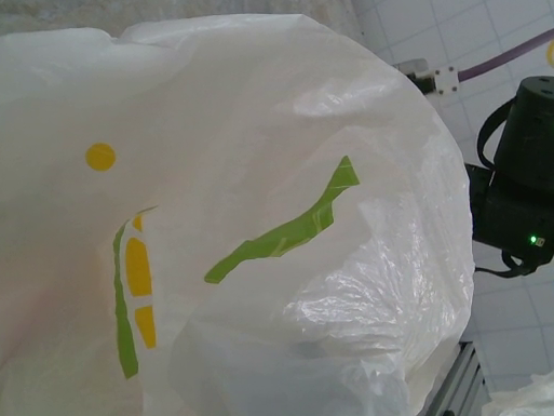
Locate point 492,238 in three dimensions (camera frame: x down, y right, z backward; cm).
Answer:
(2.2, 16.0, -31.1)

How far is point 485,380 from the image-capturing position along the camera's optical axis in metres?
0.775

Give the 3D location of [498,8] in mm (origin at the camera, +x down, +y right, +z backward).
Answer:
(-330, 366, -686)

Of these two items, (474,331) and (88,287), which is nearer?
(88,287)

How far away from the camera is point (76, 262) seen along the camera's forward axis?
0.813 feet

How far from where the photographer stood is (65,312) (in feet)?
0.793

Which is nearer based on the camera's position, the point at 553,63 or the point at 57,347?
the point at 57,347

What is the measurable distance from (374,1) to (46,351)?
2.615ft

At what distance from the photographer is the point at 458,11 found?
0.719m

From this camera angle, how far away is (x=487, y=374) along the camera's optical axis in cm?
77.4

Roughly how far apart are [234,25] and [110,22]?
177mm

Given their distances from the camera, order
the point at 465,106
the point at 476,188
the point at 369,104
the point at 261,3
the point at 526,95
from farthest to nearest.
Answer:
1. the point at 465,106
2. the point at 261,3
3. the point at 476,188
4. the point at 526,95
5. the point at 369,104

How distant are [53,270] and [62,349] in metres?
0.044

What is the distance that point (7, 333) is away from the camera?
225 mm

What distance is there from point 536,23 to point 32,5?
710 mm

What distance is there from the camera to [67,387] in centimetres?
23.0

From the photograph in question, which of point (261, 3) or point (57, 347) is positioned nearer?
point (57, 347)

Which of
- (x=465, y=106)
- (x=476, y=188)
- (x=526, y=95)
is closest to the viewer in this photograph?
(x=526, y=95)

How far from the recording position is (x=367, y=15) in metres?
0.806

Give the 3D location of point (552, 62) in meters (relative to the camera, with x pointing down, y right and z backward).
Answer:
(-0.230, 0.435, -0.655)

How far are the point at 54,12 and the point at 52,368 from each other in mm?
225

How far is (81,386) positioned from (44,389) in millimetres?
18

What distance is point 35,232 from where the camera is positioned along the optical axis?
0.236 metres
